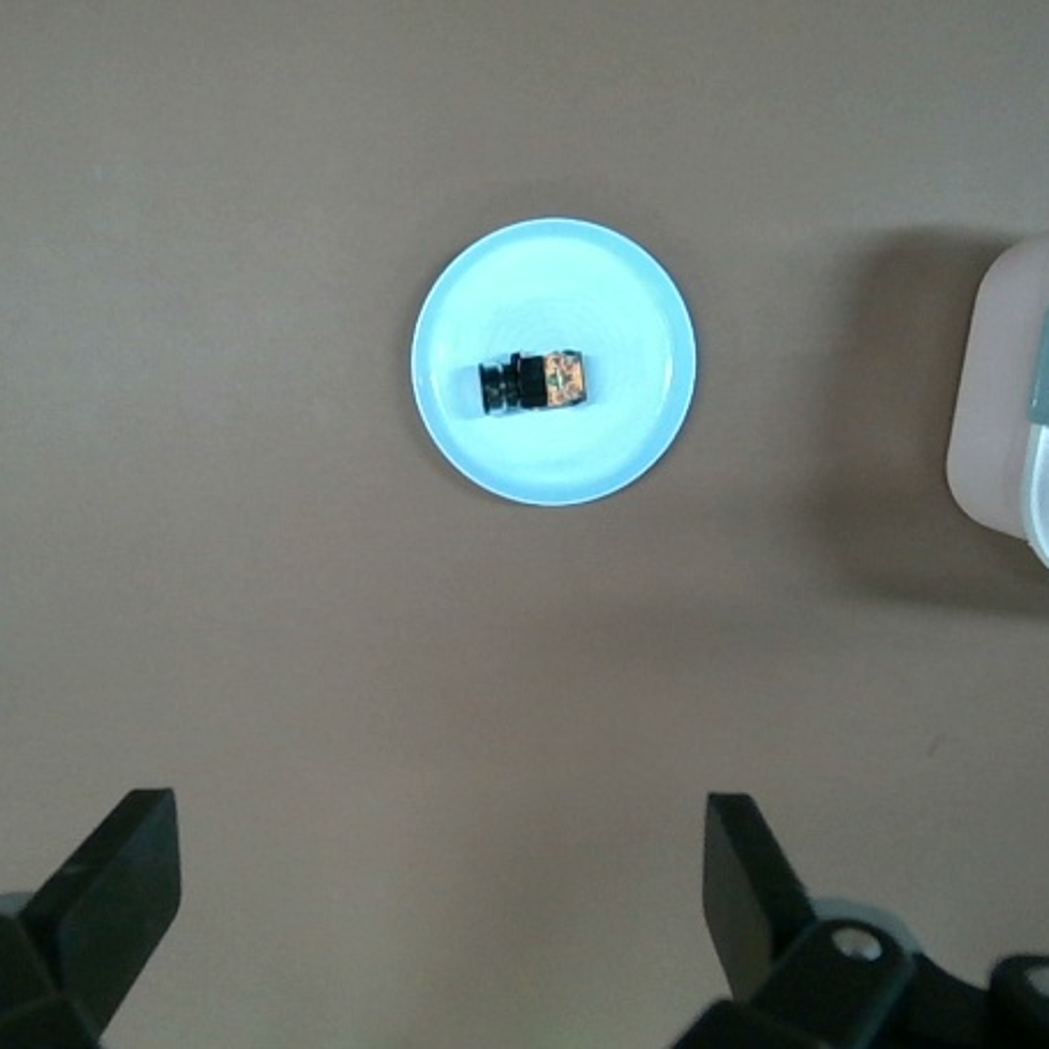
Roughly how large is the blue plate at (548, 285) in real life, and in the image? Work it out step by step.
Physical size ≈ 18.6 cm
Edges: (553, 220), (553, 504)
Apparent size = 504 - 220 = 284 px
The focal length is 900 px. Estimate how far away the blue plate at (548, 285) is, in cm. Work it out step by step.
Distance from the camera = focal length · physical size / apparent size = 900 · 18.6 / 284 = 58.9 cm
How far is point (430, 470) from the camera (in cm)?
61.1
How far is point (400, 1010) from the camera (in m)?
0.66
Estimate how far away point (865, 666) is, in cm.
63.5
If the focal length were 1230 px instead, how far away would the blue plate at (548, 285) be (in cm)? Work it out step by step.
Distance from the camera = focal length · physical size / apparent size = 1230 · 18.6 / 284 = 80.6 cm
